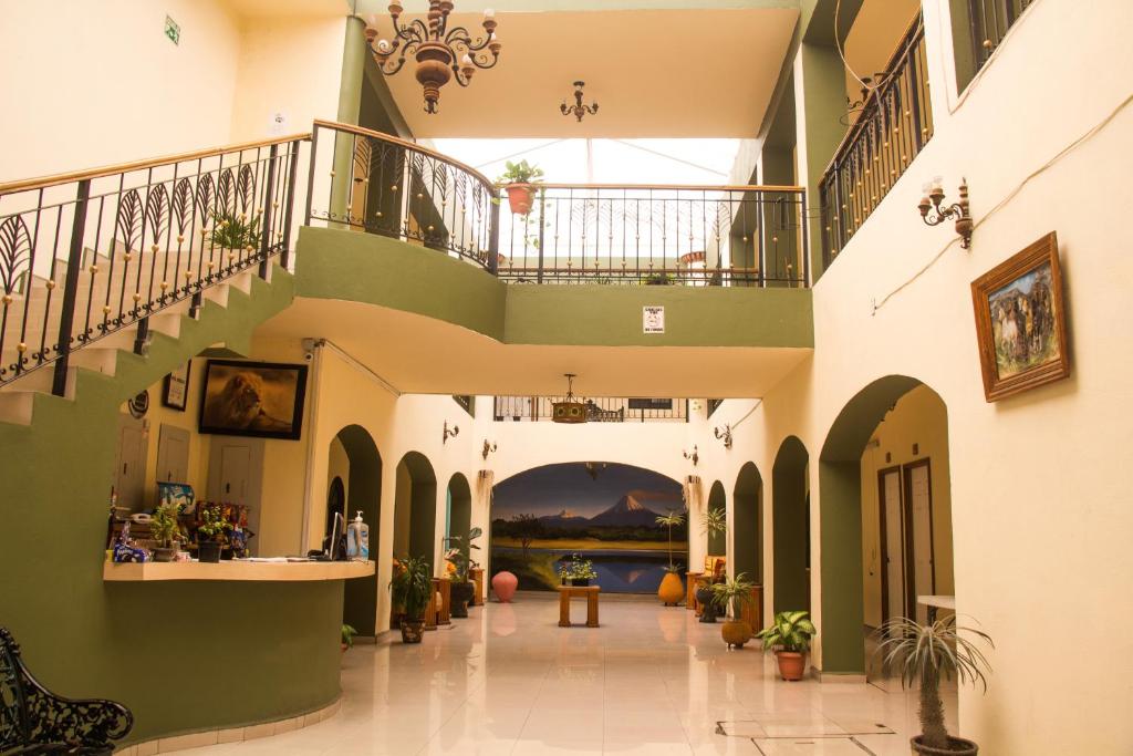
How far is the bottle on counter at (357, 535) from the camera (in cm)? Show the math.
Edges: (358, 511), (358, 560)
Physical size ≈ 36.9 cm
Apparent size = 560 - 511 = 49 px
Focal length ≈ 890 px
Distance = focal length · physical size / apparent size = 890 · 36.9 / 49 = 670.2 cm
